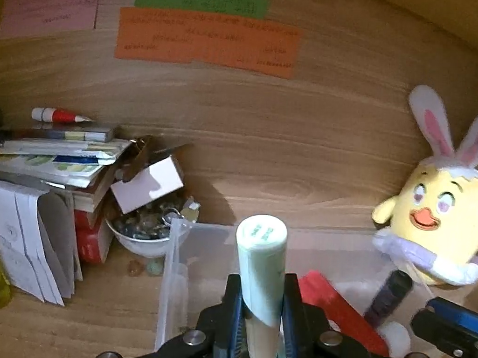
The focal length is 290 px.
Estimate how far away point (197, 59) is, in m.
0.28
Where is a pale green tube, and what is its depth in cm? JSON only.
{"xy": [260, 268], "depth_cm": 9.2}
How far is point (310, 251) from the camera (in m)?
0.31
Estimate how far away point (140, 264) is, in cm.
30.4
